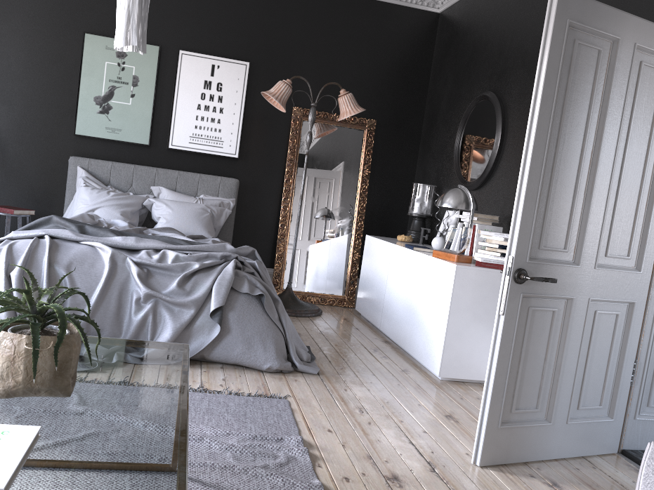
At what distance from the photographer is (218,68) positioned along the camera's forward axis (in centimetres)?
680

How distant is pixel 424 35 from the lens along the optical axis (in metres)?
7.30

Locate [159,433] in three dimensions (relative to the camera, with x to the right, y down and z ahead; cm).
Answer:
(-45, 50, 165)

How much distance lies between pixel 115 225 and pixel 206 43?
8.03 ft

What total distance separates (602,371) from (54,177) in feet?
18.4

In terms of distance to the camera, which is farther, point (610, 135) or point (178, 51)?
point (178, 51)

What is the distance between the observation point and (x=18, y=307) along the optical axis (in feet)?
5.70

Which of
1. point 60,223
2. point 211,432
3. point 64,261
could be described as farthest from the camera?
point 60,223

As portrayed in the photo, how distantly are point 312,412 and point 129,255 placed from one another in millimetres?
1736

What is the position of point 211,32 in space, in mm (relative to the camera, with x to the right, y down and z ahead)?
(-1256, -2315, 6792)

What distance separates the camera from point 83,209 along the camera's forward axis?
19.7ft

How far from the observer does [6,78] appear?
21.0 feet

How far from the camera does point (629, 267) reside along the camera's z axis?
3479mm

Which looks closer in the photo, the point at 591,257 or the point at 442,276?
the point at 591,257

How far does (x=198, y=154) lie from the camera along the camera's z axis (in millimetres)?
6899

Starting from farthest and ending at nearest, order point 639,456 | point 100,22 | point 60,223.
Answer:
point 100,22
point 60,223
point 639,456

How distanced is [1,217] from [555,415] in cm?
579

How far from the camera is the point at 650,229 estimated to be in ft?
11.4

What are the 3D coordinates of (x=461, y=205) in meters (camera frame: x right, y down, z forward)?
(1.02, -0.30, 4.75)

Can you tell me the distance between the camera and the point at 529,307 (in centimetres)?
318

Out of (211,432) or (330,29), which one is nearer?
(211,432)

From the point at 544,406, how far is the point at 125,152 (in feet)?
16.8

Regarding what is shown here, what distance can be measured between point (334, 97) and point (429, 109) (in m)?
1.37
